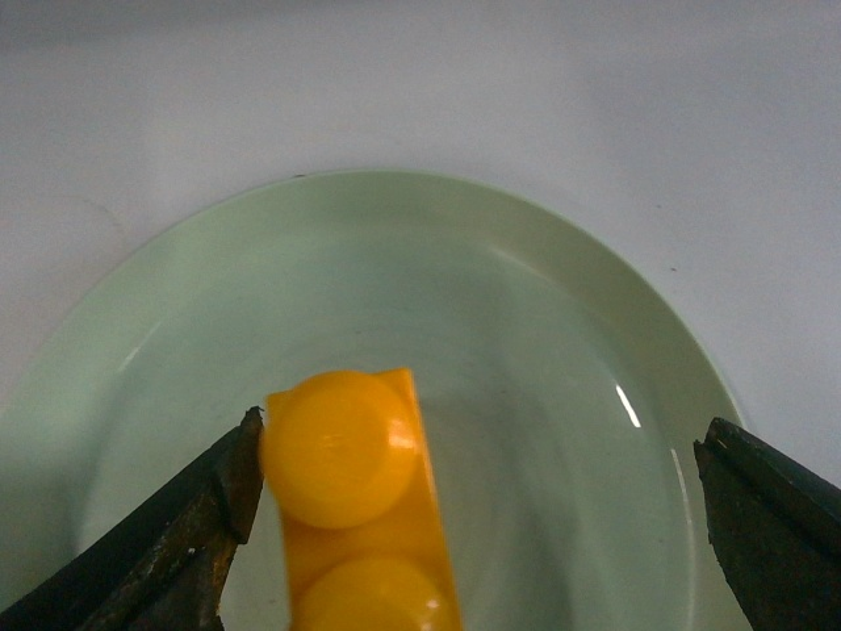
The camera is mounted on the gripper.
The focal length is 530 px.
* **the orange-yellow block at pixel column 343, row 446 in-plane end effector correction (cm; count right and up as positive):** -2.3, +1.1
* **fingertip-to-green plate at pixel column 568, row 391 lateral offset (cm; positive means right):** +3.0
* **forward gap from fingertips along the approach axis to the green plate at pixel column 568, row 391 (cm):** 4.4
